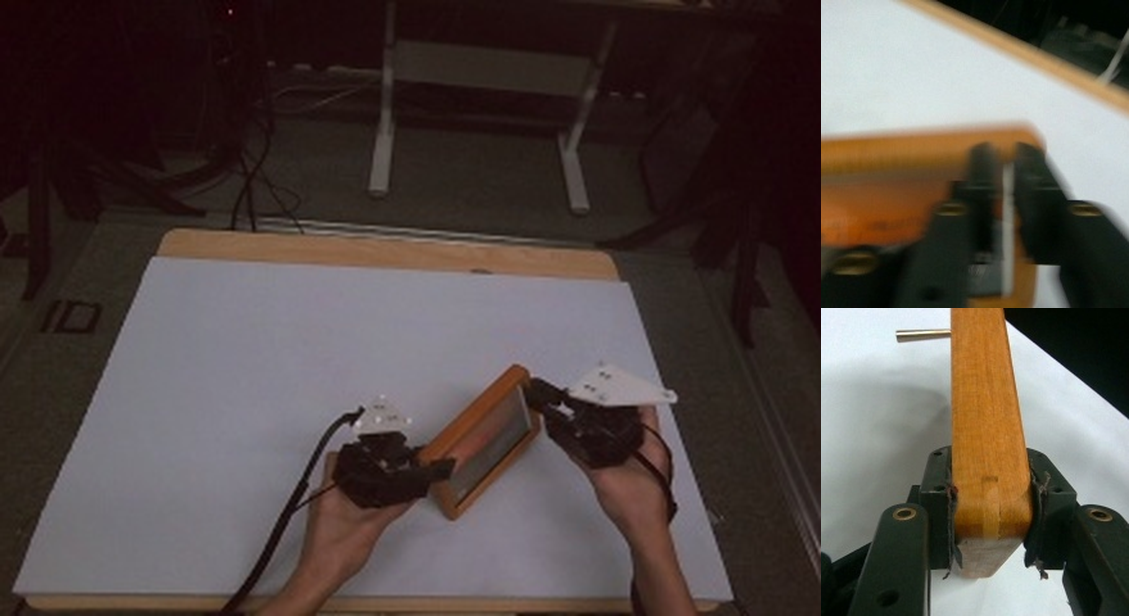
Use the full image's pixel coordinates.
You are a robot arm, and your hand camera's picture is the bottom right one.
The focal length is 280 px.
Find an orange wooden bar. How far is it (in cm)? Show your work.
Location: (985, 405)
Edge pixels: (952, 443), (1022, 440)
Span in the image = sqrt((1022 - 952)^2 + (443 - 440)^2) = 70 px
Actual span: about 2.2 cm
Depth = focal length * actual span / span in the image = 280 * 2.2 / 70 = 8.8 cm
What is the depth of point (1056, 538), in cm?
8.0
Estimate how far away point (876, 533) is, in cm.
6.6
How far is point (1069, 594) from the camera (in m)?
0.077
